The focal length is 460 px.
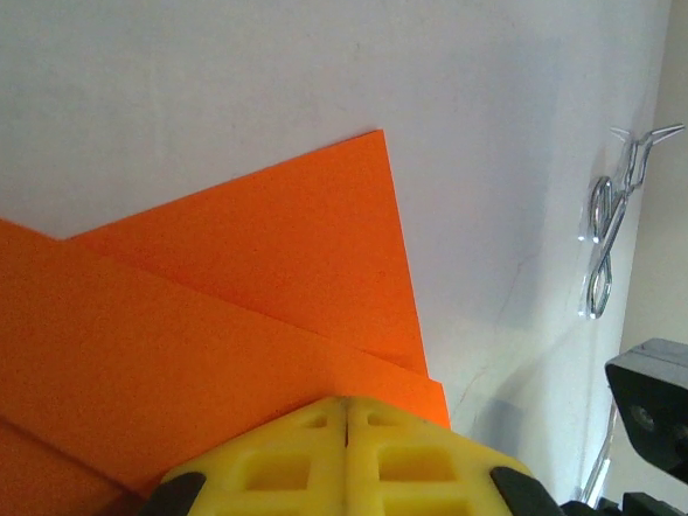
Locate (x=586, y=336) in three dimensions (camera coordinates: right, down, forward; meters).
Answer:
(0.184, 0.060, 0.348)

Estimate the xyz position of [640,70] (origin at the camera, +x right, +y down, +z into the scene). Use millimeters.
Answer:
(245, -155, 375)

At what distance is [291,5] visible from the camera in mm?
74

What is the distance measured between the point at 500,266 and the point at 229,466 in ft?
0.435

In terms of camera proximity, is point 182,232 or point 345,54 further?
point 345,54

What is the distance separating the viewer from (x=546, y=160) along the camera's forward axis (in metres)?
0.198

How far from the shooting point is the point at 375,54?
0.093m

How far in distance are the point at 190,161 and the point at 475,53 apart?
0.325 feet

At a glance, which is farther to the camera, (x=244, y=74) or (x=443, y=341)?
(x=443, y=341)

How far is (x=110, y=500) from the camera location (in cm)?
6.2

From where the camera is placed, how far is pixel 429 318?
0.429 feet

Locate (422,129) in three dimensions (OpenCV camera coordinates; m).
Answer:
(0.019, -0.032, 0.113)

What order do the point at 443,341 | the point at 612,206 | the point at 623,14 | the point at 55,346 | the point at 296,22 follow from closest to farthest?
the point at 55,346 < the point at 296,22 < the point at 443,341 < the point at 623,14 < the point at 612,206

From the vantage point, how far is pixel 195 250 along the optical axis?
66 mm

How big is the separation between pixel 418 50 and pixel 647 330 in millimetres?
617

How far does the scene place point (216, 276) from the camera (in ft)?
0.229

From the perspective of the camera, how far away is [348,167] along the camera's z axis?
91 mm

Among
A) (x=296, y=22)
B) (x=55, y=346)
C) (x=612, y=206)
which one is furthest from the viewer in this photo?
(x=612, y=206)

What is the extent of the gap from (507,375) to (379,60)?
0.503 ft

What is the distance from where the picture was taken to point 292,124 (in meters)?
0.078

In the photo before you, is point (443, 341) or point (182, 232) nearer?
point (182, 232)

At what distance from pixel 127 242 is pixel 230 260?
17 millimetres

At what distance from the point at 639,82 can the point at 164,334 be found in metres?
0.444
